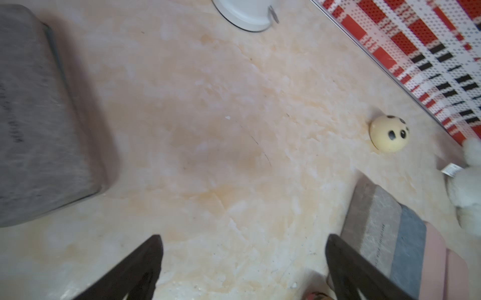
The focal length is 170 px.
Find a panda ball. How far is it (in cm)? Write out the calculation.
Pixel: (388, 129)
Edge pixels: (389, 115), (389, 152)
Size in pixels = 152 - 115 = 37 px
Real size ≈ 6.4 cm
Distance = focal length * real size / size in pixels = 170 * 6.4 / 37 = 29.4 cm
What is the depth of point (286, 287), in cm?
21.2
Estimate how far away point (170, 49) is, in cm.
21.6
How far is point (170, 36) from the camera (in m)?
0.219
